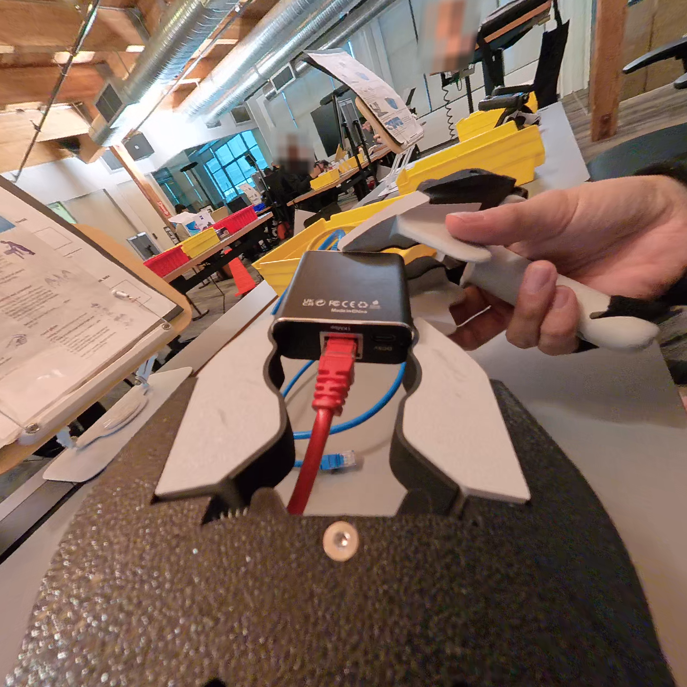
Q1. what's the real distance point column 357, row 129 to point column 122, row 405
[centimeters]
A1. The distance is about 264.2 cm.

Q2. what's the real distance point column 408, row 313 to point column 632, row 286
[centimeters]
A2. The distance is about 13.0 cm.

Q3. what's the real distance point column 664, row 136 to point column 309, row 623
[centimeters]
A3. The distance is about 160.7 cm.

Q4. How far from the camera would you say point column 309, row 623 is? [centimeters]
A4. That's 4.1 cm.

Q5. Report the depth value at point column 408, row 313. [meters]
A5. About 0.109 m from the camera.

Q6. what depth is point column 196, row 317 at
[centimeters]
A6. Looks like 375.3 cm.

